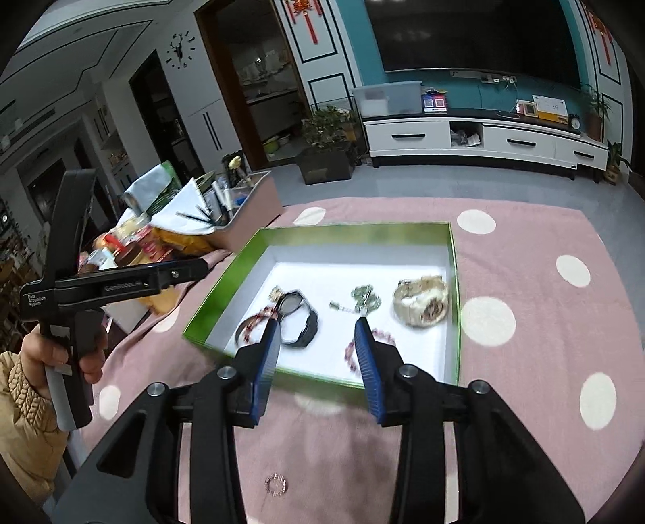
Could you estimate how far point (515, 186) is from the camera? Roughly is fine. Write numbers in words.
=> one hundred thirteen centimetres
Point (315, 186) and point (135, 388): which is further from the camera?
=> point (315, 186)
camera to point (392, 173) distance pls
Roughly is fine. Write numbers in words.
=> one hundred sixty-one centimetres
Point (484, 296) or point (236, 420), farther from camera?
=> point (484, 296)
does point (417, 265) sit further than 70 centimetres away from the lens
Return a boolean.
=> false
